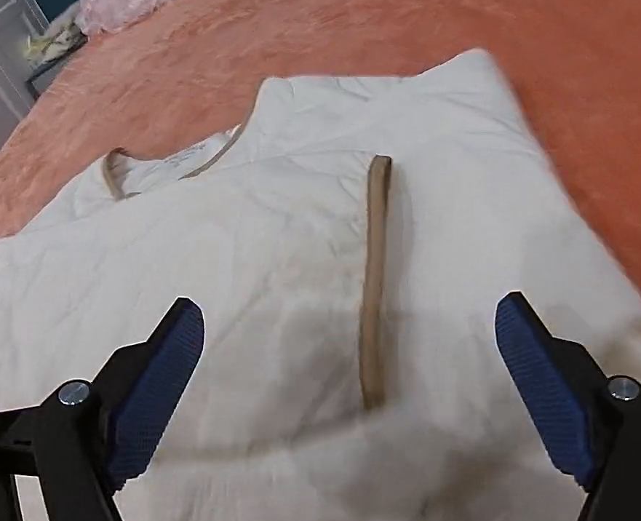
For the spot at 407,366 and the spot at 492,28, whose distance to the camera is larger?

spot at 492,28

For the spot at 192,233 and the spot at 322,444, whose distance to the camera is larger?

spot at 192,233

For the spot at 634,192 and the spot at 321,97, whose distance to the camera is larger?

spot at 321,97

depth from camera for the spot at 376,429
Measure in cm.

14.9

